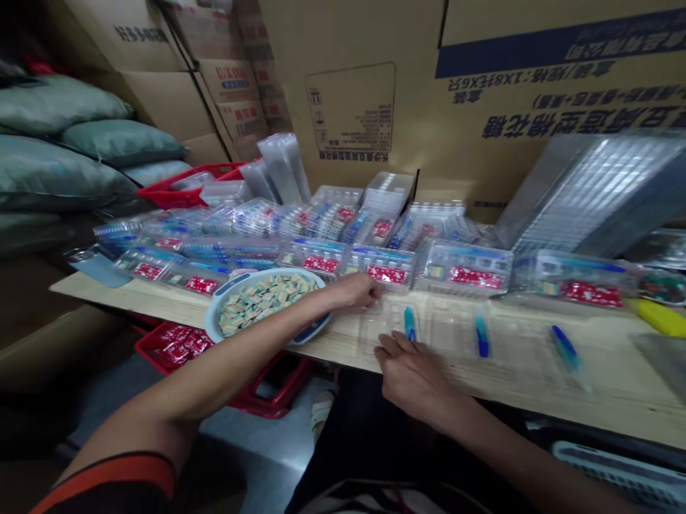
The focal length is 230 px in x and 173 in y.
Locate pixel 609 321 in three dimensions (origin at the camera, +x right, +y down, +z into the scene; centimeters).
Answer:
(48.1, 15.4, 41.8)

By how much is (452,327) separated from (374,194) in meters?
0.443

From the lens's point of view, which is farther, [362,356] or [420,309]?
[420,309]

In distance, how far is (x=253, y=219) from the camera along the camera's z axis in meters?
0.662

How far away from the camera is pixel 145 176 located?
39.33 inches

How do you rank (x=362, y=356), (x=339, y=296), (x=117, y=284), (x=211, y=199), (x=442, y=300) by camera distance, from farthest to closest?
1. (x=211, y=199)
2. (x=117, y=284)
3. (x=442, y=300)
4. (x=362, y=356)
5. (x=339, y=296)

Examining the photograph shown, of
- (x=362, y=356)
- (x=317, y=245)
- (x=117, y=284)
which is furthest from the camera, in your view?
(x=117, y=284)

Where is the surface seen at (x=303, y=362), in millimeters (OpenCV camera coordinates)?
(-142, 508, 815)

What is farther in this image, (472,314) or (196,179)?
(196,179)

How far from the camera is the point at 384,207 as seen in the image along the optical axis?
61.0 centimetres

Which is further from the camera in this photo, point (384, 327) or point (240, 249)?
point (240, 249)

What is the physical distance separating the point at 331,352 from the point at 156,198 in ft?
3.637

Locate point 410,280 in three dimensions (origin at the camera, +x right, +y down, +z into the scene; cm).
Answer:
(13.6, 6.4, 46.4)

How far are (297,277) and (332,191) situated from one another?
411 millimetres

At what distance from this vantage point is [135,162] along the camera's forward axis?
942 millimetres

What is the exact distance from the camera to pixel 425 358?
307 mm

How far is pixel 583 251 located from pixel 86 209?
5.011 ft

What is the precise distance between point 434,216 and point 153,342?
2.979ft

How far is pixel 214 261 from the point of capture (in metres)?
0.637

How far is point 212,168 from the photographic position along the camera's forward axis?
117.5 cm

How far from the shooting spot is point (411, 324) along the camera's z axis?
1.385 feet

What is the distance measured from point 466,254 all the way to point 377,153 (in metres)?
0.462

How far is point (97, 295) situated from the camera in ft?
2.044
